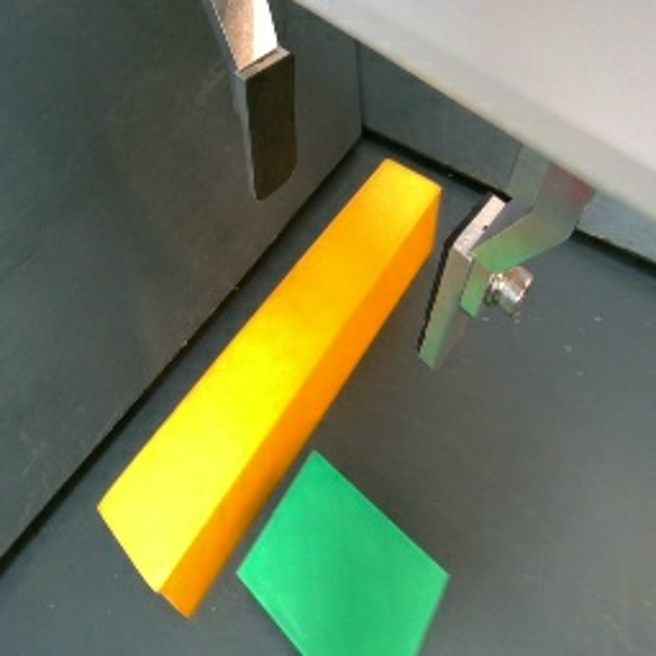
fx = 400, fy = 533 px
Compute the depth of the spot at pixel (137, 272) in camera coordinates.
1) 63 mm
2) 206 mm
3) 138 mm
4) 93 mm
2
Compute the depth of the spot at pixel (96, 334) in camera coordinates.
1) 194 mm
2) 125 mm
1
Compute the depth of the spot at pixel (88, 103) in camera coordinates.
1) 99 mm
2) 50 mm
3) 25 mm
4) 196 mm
4
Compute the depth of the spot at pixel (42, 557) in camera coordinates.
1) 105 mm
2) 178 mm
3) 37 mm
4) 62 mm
2
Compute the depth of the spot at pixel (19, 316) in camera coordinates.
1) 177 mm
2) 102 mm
1
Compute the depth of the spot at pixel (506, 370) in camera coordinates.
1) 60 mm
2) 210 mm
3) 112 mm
2
